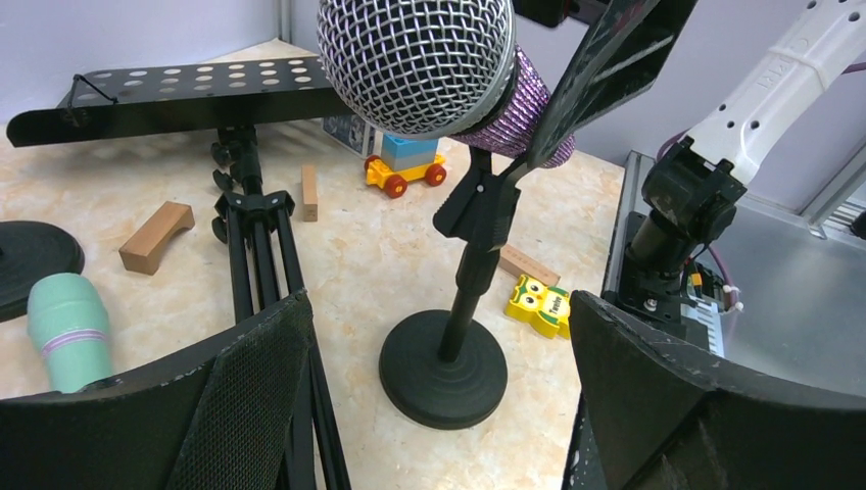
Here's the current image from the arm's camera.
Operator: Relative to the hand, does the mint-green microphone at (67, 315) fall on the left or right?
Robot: That's left.
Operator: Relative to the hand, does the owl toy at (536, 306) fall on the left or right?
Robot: That's right.
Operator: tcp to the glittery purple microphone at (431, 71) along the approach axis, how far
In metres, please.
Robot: That'd be 0.079 metres.
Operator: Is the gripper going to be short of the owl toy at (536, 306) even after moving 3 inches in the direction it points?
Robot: yes
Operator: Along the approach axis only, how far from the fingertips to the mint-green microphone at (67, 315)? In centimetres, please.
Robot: Around 7.7 centimetres forward.
